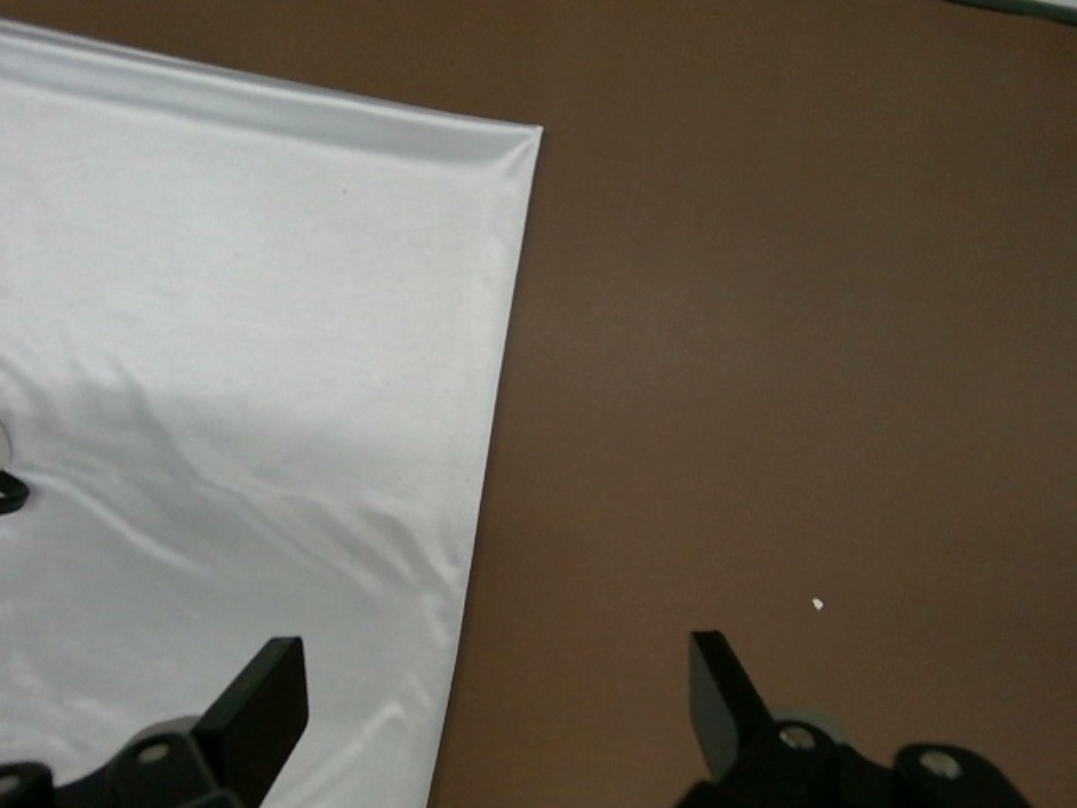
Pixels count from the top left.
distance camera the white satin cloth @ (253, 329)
52.7 cm
